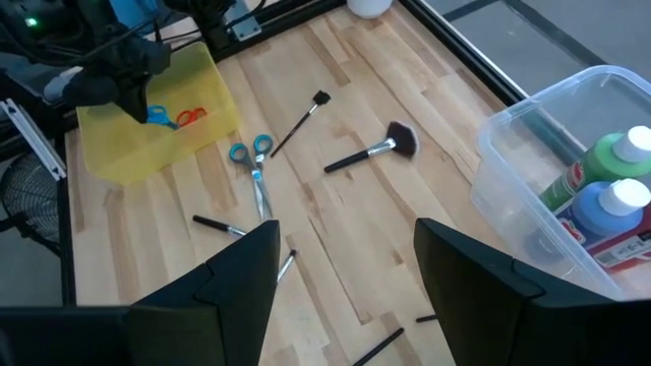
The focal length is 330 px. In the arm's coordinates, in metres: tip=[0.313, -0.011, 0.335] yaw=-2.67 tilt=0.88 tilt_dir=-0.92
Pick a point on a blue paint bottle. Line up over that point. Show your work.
Blue paint bottle: pixel (602, 214)
Going straight down, the gripper lands at: (390, 329)
Gap right in the picture ≈ 0.199 m
Gap up in the picture ≈ 0.080 m
Picture right, in the arm's axes = (cos(yaw), sin(yaw)) = (cos(-2.67), sin(-2.67)) = (-0.891, -0.454)
Picture up, in the arm's axes = (-sin(yaw), cos(yaw)) = (0.454, -0.891)
Move = gap right × picture right + gap up × picture up = 0.199 × (-0.891, -0.454) + 0.080 × (0.454, -0.891) = (-0.141, -0.162) m
New position = tip + move = (0.313, -0.011) + (-0.141, -0.162) = (0.172, -0.173) m
Distance to move = √((-0.141)² + (-0.162)²) = 0.215 m
Lined up already (within 0.02 m)? 0.215 ≥ 0.02, so no
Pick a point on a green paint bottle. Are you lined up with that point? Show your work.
Green paint bottle: pixel (615, 161)
Going straight down, the gripper lands at: (390, 329)
Gap right in the picture ≈ 0.232 m
Gap up in the picture ≈ 0.134 m
Picture right, in the arm's axes = (cos(yaw), sin(yaw)) = (cos(-2.67), sin(-2.67)) = (-0.891, -0.454)
Picture up, in the arm's axes = (-sin(yaw), cos(yaw)) = (0.454, -0.891)
Move = gap right × picture right + gap up × picture up = 0.232 × (-0.891, -0.454) + 0.134 × (0.454, -0.891) = (-0.146, -0.225) m
New position = tip + move = (0.313, -0.011) + (-0.146, -0.225) = (0.167, -0.236) m
Distance to move = √((-0.146)² + (-0.225)²) = 0.268 m
Lined up (within 0.02 m)? 0.268 ≥ 0.02, so no
